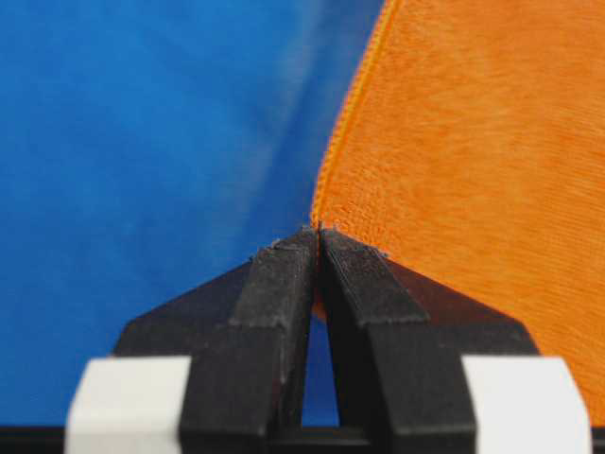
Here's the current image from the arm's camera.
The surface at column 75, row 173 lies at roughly 23.2 centimeters from the camera.
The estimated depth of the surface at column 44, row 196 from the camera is 22.8 centimeters.
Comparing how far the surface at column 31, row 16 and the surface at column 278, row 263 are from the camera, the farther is the surface at column 31, row 16.
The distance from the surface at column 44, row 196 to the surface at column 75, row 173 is 1.4 centimeters.
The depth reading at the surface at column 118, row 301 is 21.2 centimeters.
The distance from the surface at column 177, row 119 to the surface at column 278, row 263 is 14.2 centimeters.
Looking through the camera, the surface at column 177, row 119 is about 23.8 centimeters away.
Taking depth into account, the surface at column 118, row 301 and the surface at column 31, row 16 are 13.5 centimeters apart.
